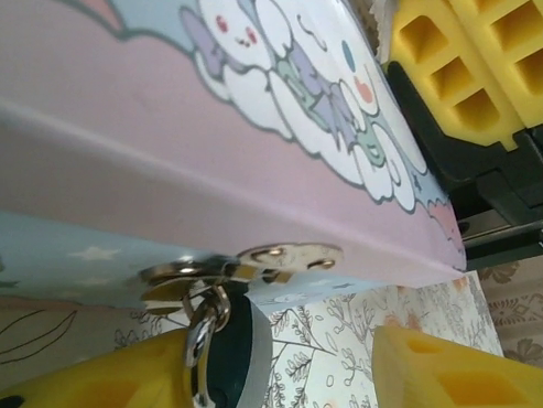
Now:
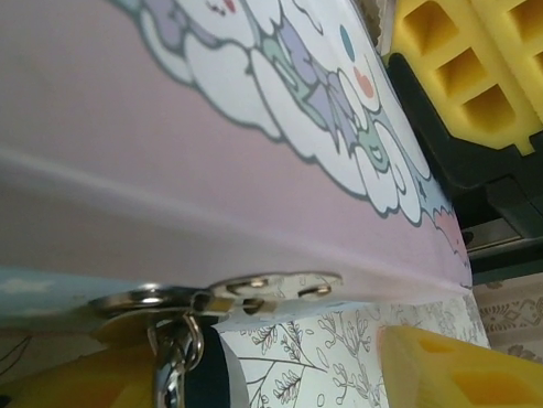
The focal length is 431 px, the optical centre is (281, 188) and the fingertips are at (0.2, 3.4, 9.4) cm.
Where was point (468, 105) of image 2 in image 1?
[458, 107]
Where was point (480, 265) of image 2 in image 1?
[476, 251]
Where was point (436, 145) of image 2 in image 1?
[431, 143]
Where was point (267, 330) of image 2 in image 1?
[279, 314]
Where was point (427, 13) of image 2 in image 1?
[420, 26]
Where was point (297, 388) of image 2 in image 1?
[308, 369]
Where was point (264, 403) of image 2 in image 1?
[278, 380]
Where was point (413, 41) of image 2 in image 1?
[409, 51]
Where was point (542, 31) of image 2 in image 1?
[520, 42]
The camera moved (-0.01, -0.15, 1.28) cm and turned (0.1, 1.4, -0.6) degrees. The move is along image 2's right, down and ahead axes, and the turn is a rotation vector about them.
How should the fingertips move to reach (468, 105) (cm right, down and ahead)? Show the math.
In image 1: (458, 107)
Lens distortion: small
Corrected for the turn = (458, 107) rotated by (-0.1, -1.4, 0.6) degrees = (447, 110)
Shift in x = 447 - 468 = -21 px
Pixels from centre = 447 - 281 = 166 px
Depth = (focal length * move right - pixels from centre * move ahead) / shift = (431 * (-0.01) - 166 * 1.28) / (-21) = (-4.31 - 212.48) / (-21) = -216.79 / (-21) = 10.3 cm
Right of the camera = (x - centre x) * depth / focal length = (468 - 281) * 10.3 / 431 = 4.5 cm
Down from the camera = (y - centre y) * depth / focal length = (105 - 188) * 10.3 / 431 = -2.0 cm
From the fingertips = (right, down, depth) - fingertips = (4.5, -2.0, 10.3) - (0.2, 3.4, 9.4) = (4.3, -5.4, 0.9) cm
Between the fingers? no
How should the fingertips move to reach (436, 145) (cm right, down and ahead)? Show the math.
In image 1: (431, 143)
Lens distortion: small
Corrected for the turn = (431, 143) rotated by (-0.1, -1.4, 0.6) degrees = (420, 146)
Shift in x = 420 - 436 = -16 px
Pixels from centre = 420 - 281 = 139 px
Depth = (focal length * move right - pixels from centre * move ahead) / shift = (431 * (-0.01) - 139 * 1.28) / (-16) = (-4.31 - 177.92) / (-16) = -182.23 / (-16) = 11.4 cm
Right of the camera = (x - centre x) * depth / focal length = (436 - 281) * 11.4 / 431 = 4.1 cm
Down from the camera = (y - centre y) * depth / focal length = (145 - 188) * 11.4 / 431 = -1.1 cm
From the fingertips = (right, down, depth) - fingertips = (4.1, -1.1, 11.4) - (0.2, 3.4, 9.4) = (3.9, -4.5, 2.0) cm
Between the fingers? no
